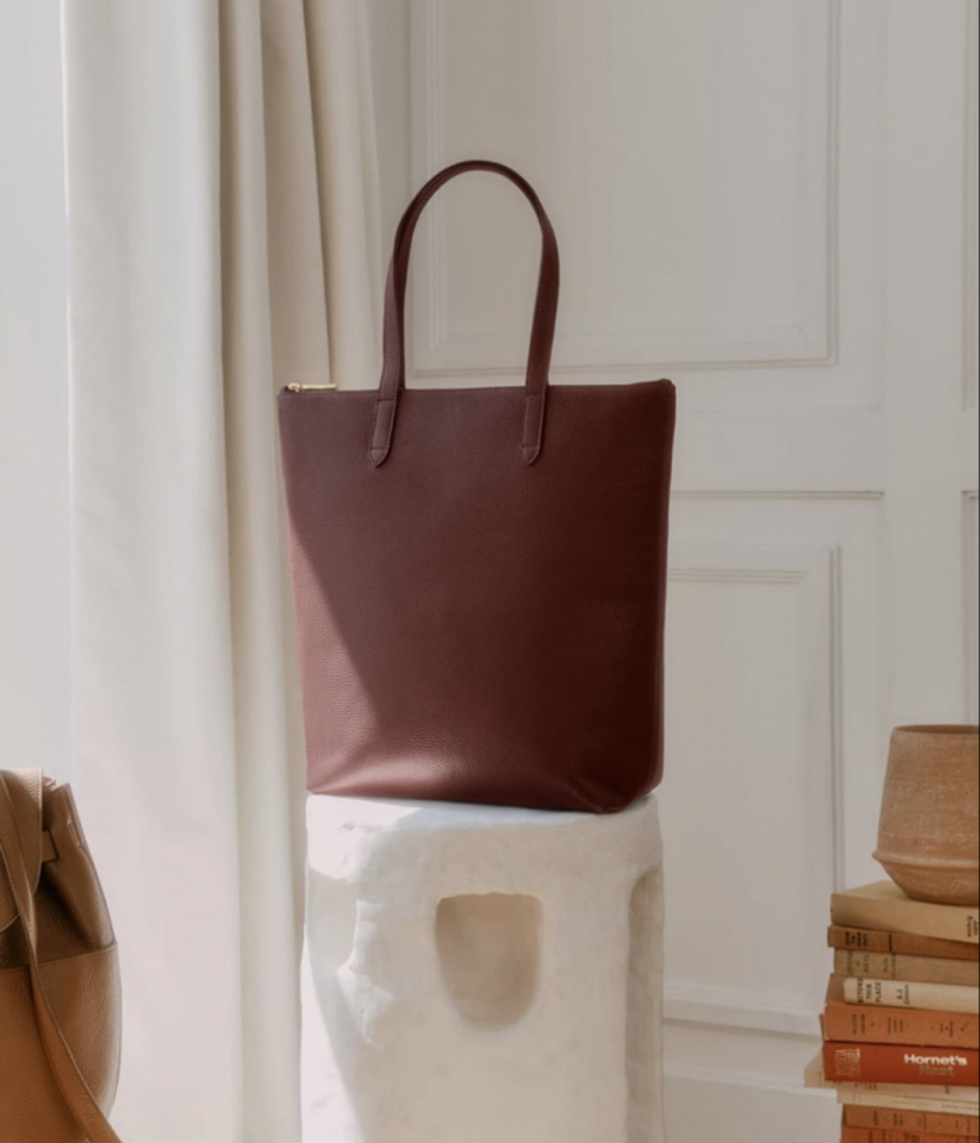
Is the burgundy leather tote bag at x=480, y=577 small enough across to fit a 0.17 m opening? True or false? false
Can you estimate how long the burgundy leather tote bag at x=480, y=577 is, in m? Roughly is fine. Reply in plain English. The longest measurement of the burgundy leather tote bag at x=480, y=577 is around 0.5 m.
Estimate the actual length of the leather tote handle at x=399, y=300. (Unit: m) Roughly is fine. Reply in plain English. The longest side of the leather tote handle at x=399, y=300 is approximately 0.3 m.
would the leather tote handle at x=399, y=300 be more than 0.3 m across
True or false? false
